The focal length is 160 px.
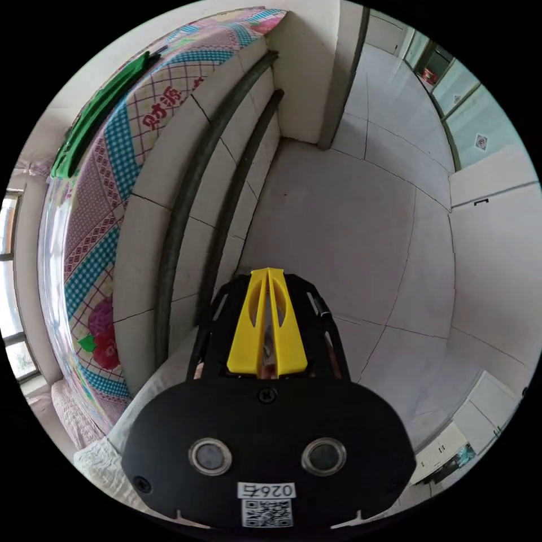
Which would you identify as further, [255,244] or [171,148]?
[255,244]

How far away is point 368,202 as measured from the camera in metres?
0.870

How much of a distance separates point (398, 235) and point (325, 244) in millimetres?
549

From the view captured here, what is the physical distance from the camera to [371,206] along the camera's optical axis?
2.857ft

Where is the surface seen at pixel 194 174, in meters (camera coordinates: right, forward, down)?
(-0.195, 0.326, -0.249)

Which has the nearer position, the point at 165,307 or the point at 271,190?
the point at 165,307

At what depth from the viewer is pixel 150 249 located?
32.4 cm

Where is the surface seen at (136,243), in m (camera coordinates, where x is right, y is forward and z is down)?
(-0.304, 0.276, -0.070)

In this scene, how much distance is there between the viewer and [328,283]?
0.963 meters

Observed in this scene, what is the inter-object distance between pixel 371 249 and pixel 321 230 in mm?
361

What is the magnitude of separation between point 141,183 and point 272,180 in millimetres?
864

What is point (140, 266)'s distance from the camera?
1.010ft

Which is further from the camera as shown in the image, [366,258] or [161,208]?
[366,258]

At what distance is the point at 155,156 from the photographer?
8.81 inches

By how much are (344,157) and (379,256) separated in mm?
719

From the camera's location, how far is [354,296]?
3.122 feet

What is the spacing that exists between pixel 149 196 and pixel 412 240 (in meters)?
1.412

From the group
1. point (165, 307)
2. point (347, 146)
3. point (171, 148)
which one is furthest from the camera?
point (347, 146)

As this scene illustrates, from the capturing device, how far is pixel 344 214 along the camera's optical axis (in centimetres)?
90.1

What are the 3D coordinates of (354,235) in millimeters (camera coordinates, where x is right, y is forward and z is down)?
(518, 909, -243)

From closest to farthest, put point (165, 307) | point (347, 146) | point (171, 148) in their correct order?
point (171, 148)
point (165, 307)
point (347, 146)

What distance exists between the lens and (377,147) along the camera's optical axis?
2.616 feet

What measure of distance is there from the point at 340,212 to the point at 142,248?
1004mm
